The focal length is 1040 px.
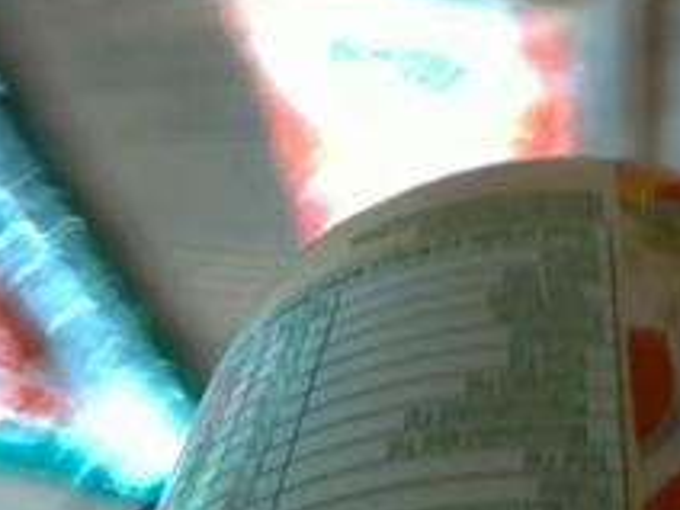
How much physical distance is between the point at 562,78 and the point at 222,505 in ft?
0.267

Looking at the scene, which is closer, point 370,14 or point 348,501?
point 348,501

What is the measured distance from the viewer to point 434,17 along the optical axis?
5.42 inches

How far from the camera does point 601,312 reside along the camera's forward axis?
0.236ft

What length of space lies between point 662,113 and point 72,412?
0.764 ft

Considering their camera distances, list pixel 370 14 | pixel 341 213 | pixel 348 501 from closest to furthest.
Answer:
pixel 348 501 < pixel 370 14 < pixel 341 213

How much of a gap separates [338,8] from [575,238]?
0.076 m

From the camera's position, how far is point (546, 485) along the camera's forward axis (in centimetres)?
6.3

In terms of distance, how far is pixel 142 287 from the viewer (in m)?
0.295

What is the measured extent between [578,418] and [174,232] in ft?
0.684

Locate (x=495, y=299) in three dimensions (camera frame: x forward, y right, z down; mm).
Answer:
(75, 11, 3)

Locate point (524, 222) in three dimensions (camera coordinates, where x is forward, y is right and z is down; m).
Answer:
(0.081, 0.015, -0.002)

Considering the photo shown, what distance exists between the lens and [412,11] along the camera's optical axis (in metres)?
0.139

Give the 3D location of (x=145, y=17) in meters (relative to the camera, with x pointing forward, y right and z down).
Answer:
(0.213, -0.036, -0.047)

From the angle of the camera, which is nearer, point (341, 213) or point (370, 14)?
point (370, 14)

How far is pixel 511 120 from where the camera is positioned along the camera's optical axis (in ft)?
0.465

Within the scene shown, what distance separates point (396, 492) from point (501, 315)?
0.050ft

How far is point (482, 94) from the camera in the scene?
141 millimetres

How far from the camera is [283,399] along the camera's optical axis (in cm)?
7.9

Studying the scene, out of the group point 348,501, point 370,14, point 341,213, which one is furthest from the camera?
point 341,213

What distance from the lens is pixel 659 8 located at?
0.483 feet

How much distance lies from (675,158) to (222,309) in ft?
0.482
